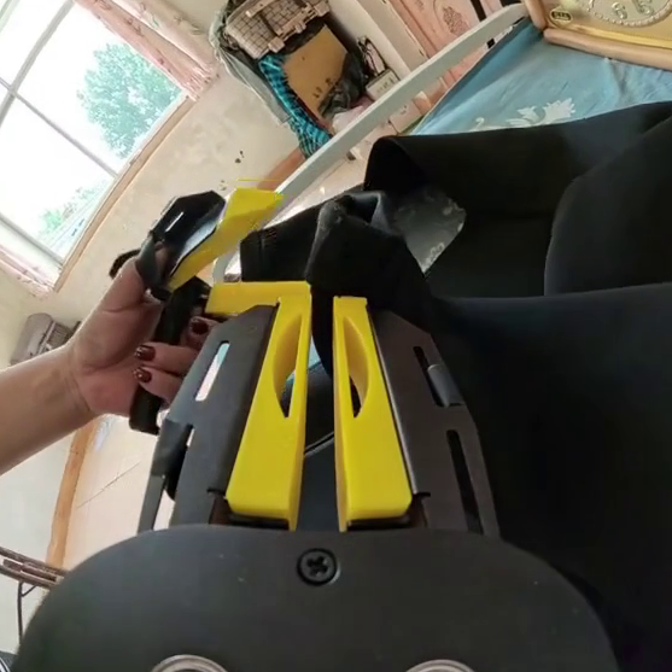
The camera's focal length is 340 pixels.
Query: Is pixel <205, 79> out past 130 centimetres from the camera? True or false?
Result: True.
